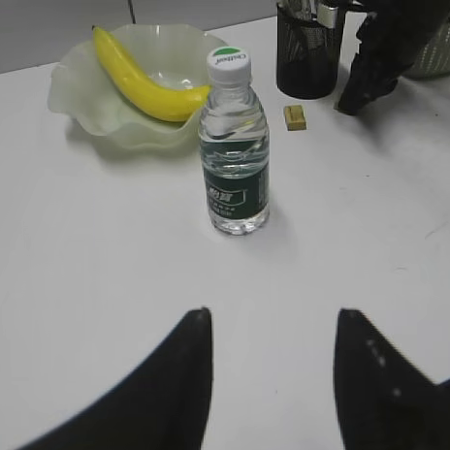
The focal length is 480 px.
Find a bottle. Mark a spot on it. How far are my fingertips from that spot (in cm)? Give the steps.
Where the fingertips would meet: pixel (273, 356), depth ≈ 12.0 cm
Bottle: pixel (235, 155), depth ≈ 37.4 cm
Ahead = object depth - fingertip depth = 37.4 - 12.0 = 25.4 cm
Right of the fingertips ≈ -2.4 cm
Down from the fingertips ≈ -8.2 cm
Straight-line distance = √(ahead² + right² + down²) = √(25.4² + (-2.4)² + (-8.2)²) = 26.8 cm
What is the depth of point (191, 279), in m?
0.415
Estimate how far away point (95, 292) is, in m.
0.407
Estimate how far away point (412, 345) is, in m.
0.374
